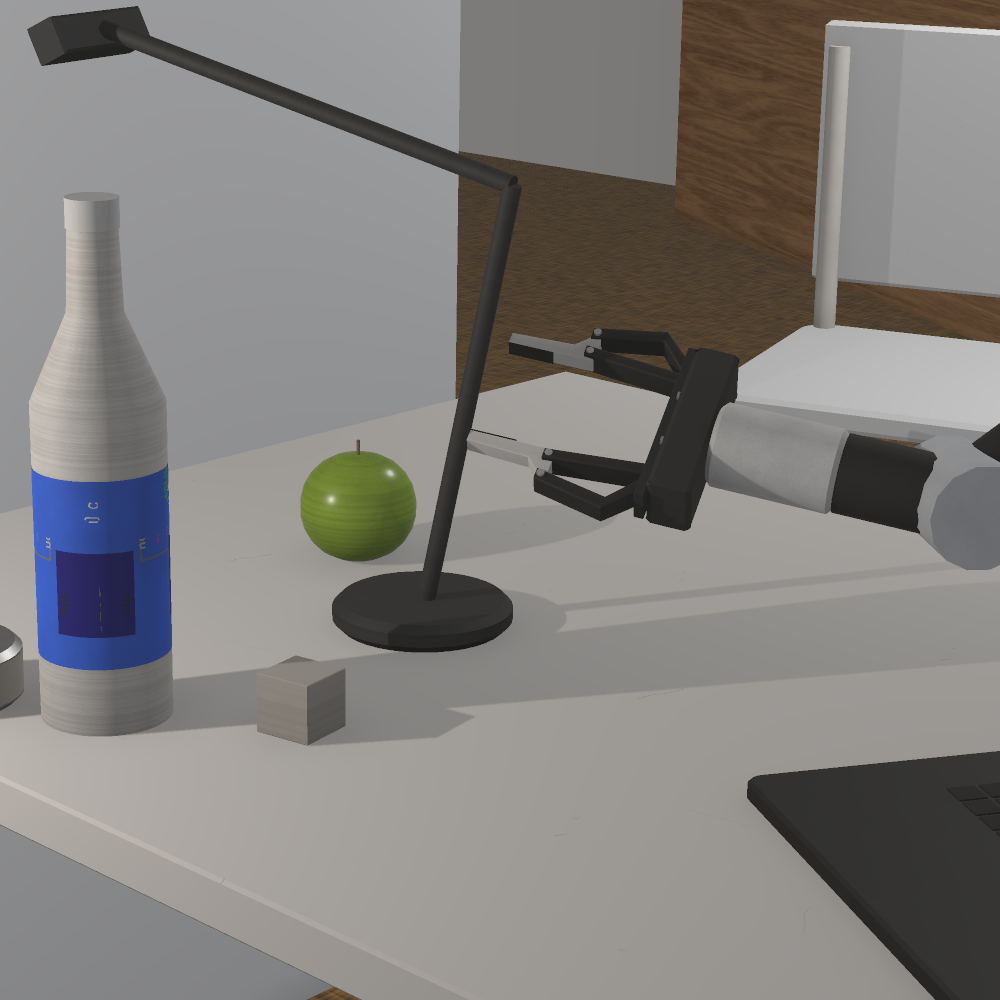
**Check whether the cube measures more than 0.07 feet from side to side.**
yes

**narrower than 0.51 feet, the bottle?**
yes

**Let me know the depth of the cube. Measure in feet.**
4.5 feet

